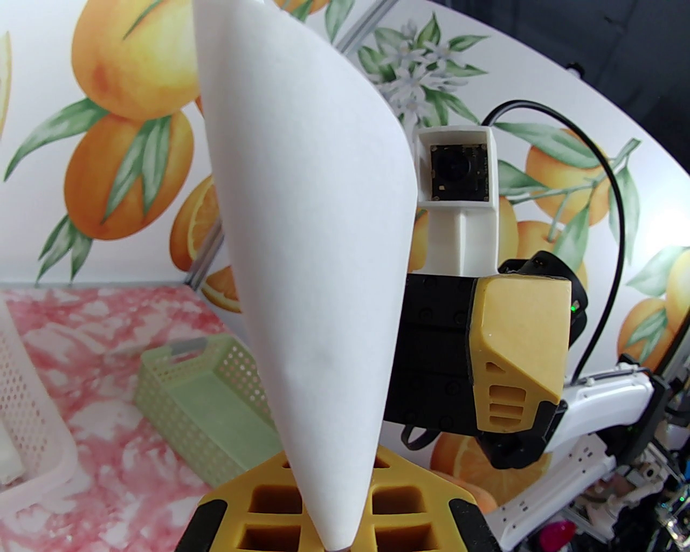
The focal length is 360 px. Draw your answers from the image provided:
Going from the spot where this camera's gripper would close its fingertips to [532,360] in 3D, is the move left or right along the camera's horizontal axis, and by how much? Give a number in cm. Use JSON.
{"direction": "right", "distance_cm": 5.2}

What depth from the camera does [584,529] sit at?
75.4 cm

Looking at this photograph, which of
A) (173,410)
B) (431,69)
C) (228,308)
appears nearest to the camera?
(173,410)

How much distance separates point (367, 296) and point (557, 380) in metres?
0.064

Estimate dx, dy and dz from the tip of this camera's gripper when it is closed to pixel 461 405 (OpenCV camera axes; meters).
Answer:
(0.058, 0.008, 0.047)

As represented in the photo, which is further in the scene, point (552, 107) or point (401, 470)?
point (552, 107)

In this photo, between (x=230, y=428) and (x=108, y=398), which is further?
(x=230, y=428)

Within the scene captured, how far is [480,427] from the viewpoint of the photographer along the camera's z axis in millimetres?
107

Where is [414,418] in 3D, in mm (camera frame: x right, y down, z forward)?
(34, 61, 146)

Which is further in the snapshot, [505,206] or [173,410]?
[505,206]

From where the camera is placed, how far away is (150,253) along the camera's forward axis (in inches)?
27.35

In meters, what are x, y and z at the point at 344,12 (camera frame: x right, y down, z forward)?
(0.020, -0.596, 0.649)

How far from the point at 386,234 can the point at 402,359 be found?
0.120 m

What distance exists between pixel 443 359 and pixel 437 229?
6.6 centimetres

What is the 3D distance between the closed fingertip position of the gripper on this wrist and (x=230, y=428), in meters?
0.474

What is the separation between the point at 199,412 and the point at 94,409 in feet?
0.557

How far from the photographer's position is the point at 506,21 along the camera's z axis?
260.8cm

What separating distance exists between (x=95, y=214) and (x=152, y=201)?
128 mm

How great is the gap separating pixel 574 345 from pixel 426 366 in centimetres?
61.4

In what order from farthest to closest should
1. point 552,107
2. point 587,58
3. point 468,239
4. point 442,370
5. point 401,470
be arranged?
point 587,58 > point 552,107 > point 468,239 > point 442,370 > point 401,470

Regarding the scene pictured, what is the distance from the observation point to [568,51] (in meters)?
2.315

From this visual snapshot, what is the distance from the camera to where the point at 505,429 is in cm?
10.4

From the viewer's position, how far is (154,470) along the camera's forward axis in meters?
0.346

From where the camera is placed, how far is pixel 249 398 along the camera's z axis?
57.4 centimetres

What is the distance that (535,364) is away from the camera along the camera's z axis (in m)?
0.075

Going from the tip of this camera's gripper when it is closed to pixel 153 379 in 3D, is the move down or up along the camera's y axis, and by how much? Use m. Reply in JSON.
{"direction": "down", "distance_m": 0.078}

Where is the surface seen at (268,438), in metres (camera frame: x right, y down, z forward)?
(-0.107, 0.256, 0.532)
